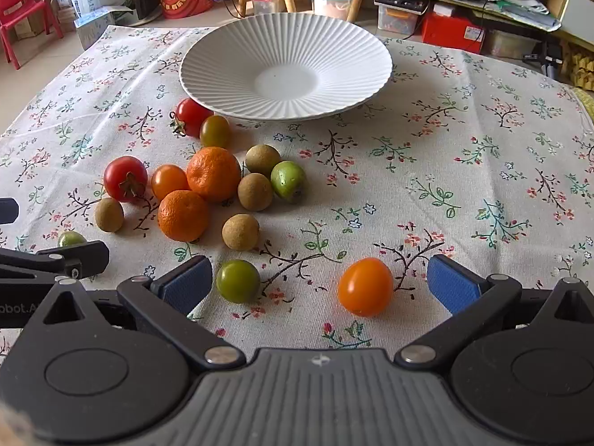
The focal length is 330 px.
If things can only be pushed rightward in the camera's view, which of the small orange tomato at (365, 289) or the smaller red tomato at (124, 176) should be pushed to widen the gap between them? the small orange tomato
A curtain is lowered over the photo from its top edge. Which of the smaller red tomato at (124, 176) or the small orange tomato at (365, 289) gets covered first? the smaller red tomato
If this photo were flipped top-to-bottom, would the small orange tomato at (365, 289) be to the right or left of the round green tomato at (236, 279)? right
On the horizontal interval spanning the centers of the smaller red tomato at (124, 176) and the round green tomato at (236, 279), which end, left or right, is the round green tomato at (236, 279) at? right
Which is safer from a crop that removes the top part of the photo, the small orange tomato at (365, 289) or the smaller red tomato at (124, 176)? the small orange tomato
